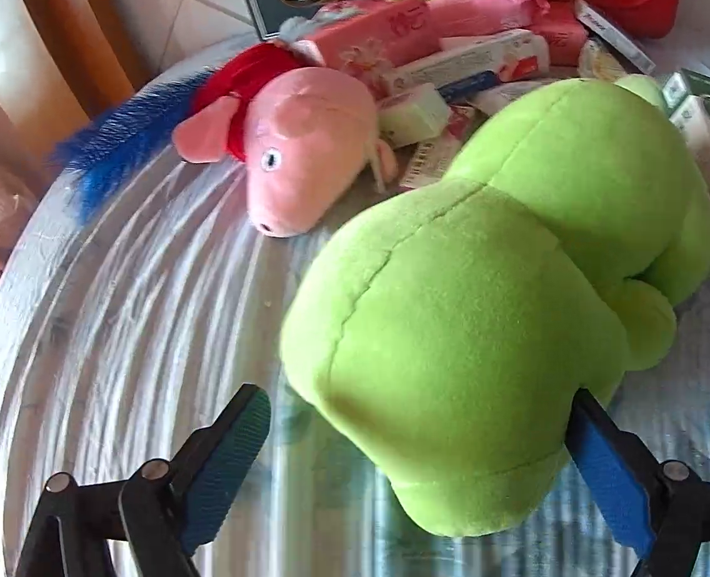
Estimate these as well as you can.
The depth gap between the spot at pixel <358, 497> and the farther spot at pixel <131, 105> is 0.09 m.
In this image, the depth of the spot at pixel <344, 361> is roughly 0.10 m.
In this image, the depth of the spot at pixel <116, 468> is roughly 0.20 m.
